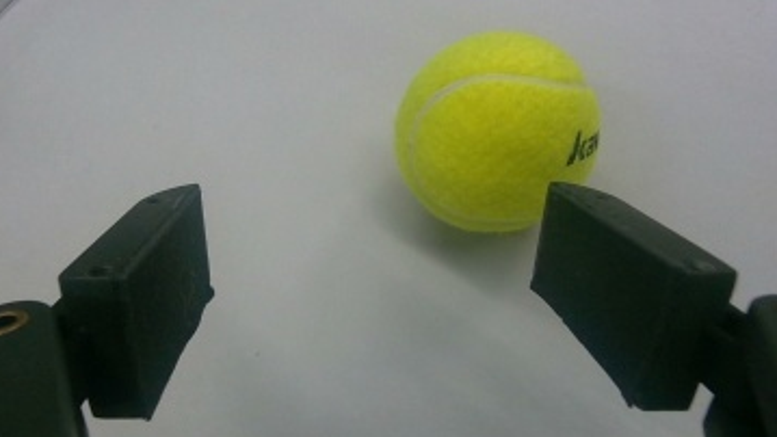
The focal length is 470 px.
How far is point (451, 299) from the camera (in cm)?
17.7
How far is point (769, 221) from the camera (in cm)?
15.9
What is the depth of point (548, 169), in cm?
13.5
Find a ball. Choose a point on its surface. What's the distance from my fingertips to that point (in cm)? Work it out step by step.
Where the fingertips would meet: pixel (376, 249), depth ≈ 11.2 cm
Ball: pixel (498, 128), depth ≈ 13.2 cm
Forward = object depth − fingertip depth = 13.2 − 11.2 = 2.0 cm
Right of the fingertips ≈ 3.6 cm
Down from the fingertips ≈ -3.3 cm
Distance = √(forward² + right² + down²) = √(2.0² + 3.6² + (-3.3)²) = 5.3 cm
